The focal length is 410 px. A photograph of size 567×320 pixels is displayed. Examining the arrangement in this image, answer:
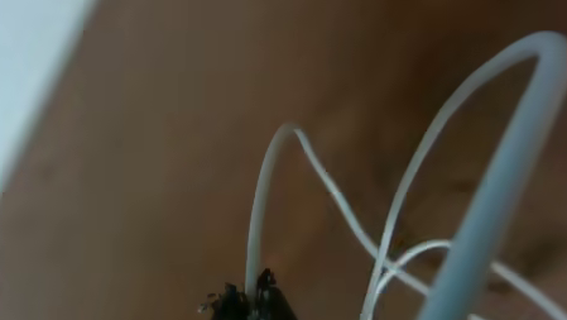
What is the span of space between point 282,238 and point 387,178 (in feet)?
0.24

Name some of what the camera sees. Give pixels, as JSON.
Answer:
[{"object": "white cable", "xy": [259, 201]}]

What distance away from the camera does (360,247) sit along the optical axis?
8.97 inches

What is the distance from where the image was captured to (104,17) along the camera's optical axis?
40.4cm

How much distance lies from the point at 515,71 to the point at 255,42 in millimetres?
161

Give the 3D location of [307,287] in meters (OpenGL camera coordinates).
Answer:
(0.014, -0.075, -0.242)

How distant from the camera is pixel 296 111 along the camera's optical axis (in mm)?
264

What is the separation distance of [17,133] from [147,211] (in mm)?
247

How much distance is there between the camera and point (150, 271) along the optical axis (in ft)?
1.04

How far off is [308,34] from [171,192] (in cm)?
15.6

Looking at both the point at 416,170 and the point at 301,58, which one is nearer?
the point at 416,170

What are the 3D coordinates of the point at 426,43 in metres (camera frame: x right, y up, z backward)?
(0.074, 0.061, -0.225)

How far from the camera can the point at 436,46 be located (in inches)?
8.74

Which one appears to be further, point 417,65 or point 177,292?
point 177,292

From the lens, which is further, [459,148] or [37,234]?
[37,234]

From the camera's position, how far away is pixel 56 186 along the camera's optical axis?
1.355ft

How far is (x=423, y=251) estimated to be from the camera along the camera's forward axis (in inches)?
8.30

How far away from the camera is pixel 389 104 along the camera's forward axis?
9.08 inches
